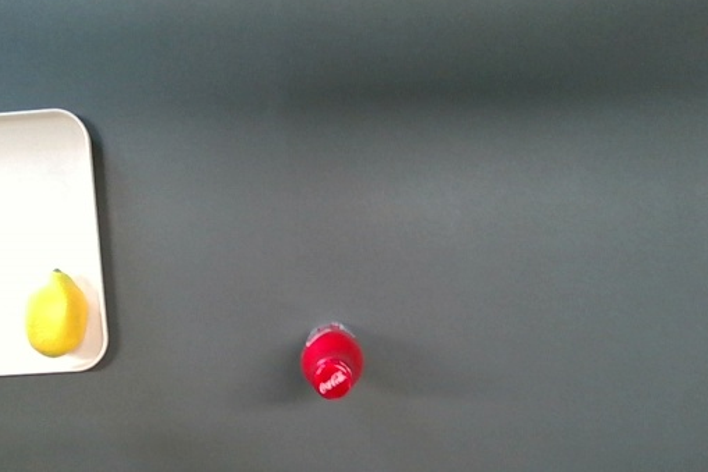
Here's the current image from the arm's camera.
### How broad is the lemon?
The lemon measures 0.063 metres across.

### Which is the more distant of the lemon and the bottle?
Depth comparison of the lemon and the bottle: the farther is the lemon.

